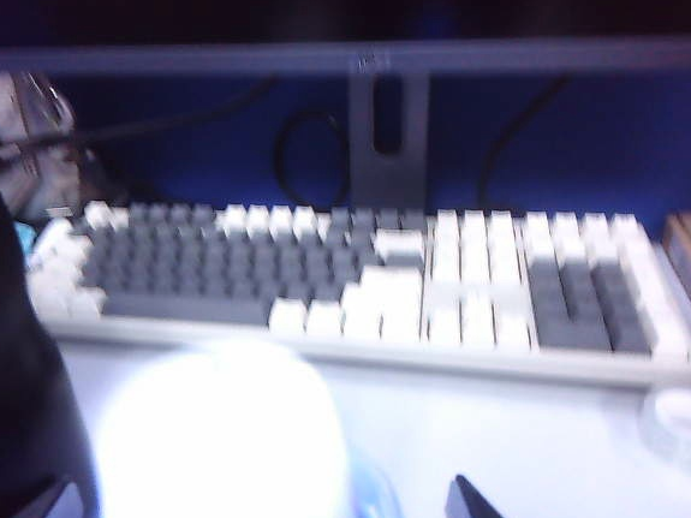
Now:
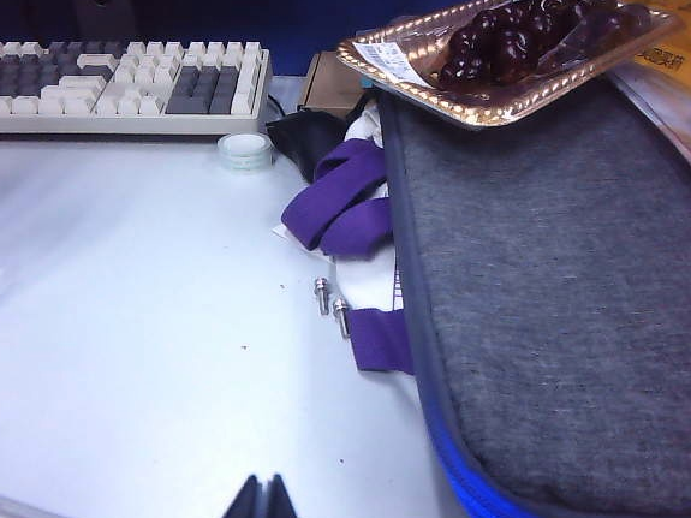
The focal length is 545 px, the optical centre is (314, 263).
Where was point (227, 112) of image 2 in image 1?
[646, 349]
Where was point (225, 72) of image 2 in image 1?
[610, 274]
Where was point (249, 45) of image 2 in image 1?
[617, 219]
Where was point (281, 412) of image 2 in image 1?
out of view
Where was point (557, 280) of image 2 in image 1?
out of view
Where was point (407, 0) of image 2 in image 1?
out of view
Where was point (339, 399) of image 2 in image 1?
out of view
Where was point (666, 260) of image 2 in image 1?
out of view
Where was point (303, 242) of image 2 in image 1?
out of view
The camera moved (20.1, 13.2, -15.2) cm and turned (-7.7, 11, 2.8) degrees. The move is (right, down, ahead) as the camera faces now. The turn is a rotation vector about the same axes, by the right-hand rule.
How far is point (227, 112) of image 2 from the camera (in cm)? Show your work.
Match in image 1: (646, 349)
Lens distortion: small
Corrected for the turn = (646, 349) rotated by (7.7, -11, -2.8) degrees = (515, 258)
Disparity in x = 515 − 227 = 288 px
Pixels from centre = 515 − 314 = 201 px
Depth = (focal length × move right − pixels from centre × move ahead) ÷ disparity = (545 × 20.1 − 201 × (-15.2)) ÷ 288 = (10954.5 − (-3055.2)) ÷ 288 = 14009.7 ÷ 288 = 48.6 cm
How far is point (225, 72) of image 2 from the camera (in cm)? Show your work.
Match in image 1: (610, 274)
Lens distortion: small
Corrected for the turn = (610, 274) rotated by (7.7, -11, -2.8) degrees = (486, 191)
Disparity in x = 486 − 225 = 261 px
Pixels from centre = 486 − 314 = 172 px
Depth = (focal length × move right − pixels from centre × move ahead) ÷ disparity = (545 × 20.1 − 172 × (-15.2)) ÷ 261 = (10954.5 − (-2614.4)) ÷ 261 = 13568.9 ÷ 261 = 52.0 cm
